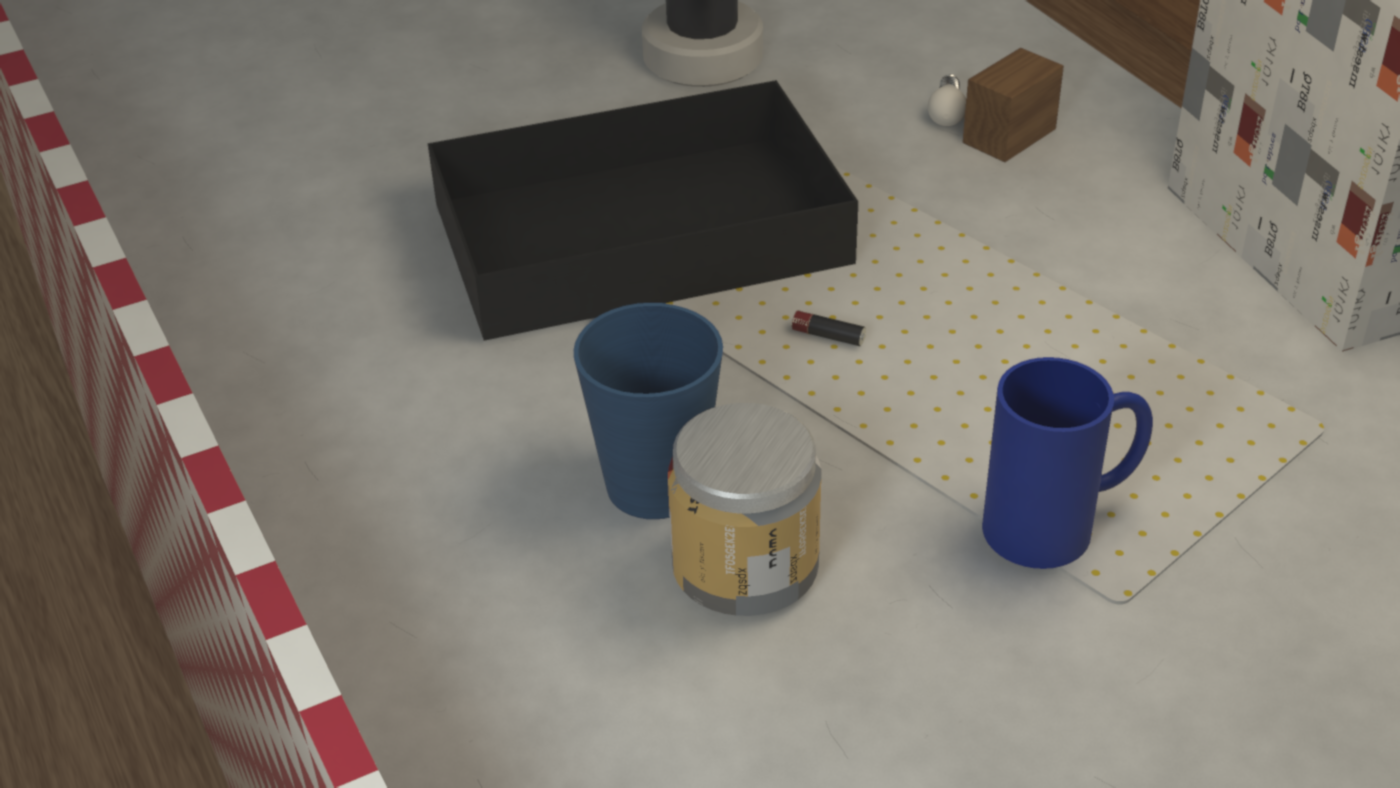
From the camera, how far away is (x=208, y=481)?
2.993ft

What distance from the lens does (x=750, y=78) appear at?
4.949ft

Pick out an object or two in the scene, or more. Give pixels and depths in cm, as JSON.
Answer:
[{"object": "mug", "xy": [1053, 463], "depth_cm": 100.4}, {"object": "bin", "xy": [639, 200], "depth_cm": 136.2}]

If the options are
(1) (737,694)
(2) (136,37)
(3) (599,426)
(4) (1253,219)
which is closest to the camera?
(1) (737,694)

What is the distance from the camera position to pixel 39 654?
6.234ft

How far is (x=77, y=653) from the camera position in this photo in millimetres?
1900

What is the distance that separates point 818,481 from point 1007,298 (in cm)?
31.7

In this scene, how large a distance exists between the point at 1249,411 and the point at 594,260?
17.72 inches

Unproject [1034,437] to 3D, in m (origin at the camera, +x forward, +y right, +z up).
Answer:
(0.996, 0.188, -0.024)

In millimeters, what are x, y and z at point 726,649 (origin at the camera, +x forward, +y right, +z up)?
(1021, 15, -147)

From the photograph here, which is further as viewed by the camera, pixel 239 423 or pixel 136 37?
pixel 136 37

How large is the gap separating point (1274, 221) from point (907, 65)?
0.39m

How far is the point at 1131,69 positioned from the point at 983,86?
1497 mm

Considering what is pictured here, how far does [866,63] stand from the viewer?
59.96 inches

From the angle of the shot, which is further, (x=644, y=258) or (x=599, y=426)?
(x=644, y=258)

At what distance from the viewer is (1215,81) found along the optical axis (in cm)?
127.0

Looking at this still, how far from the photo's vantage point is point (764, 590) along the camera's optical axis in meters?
1.02

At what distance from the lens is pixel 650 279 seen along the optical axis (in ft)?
4.10
